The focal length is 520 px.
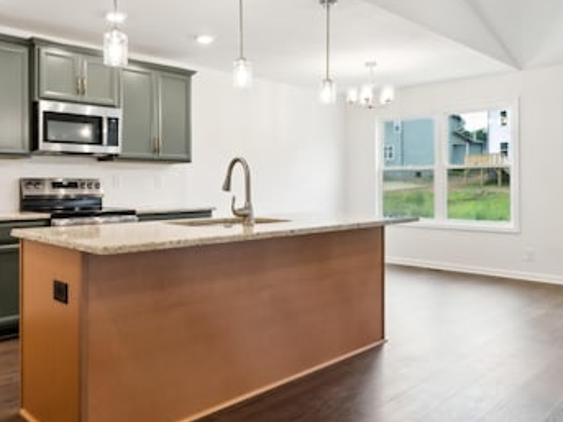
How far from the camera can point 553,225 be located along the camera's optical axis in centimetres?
603

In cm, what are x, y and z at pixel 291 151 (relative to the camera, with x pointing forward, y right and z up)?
(676, 10, 78)

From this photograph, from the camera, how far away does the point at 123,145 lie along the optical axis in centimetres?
444

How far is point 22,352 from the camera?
243 cm

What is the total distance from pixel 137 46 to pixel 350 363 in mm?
3315

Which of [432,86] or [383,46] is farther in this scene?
[432,86]

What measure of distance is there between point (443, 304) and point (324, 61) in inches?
104

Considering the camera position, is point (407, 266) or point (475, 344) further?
point (407, 266)

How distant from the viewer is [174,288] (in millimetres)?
2345

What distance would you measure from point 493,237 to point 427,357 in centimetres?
337

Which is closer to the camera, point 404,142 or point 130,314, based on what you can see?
point 130,314

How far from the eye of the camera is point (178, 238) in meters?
2.11

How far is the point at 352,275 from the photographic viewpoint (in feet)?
11.5

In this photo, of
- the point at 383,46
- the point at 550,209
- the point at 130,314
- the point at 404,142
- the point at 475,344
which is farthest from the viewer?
the point at 404,142

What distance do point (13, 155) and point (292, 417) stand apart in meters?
2.78

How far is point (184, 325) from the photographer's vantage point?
2.41m

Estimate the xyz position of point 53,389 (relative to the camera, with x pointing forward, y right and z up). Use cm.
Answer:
(219, -101, -79)

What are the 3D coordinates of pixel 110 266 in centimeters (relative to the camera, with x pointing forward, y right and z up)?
(208, -71, -23)

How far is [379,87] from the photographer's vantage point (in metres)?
6.55

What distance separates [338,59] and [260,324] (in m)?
3.36

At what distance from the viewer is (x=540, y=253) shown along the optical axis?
614 centimetres

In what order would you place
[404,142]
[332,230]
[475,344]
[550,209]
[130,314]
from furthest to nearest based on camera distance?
[404,142] → [550,209] → [475,344] → [332,230] → [130,314]

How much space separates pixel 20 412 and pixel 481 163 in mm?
5749
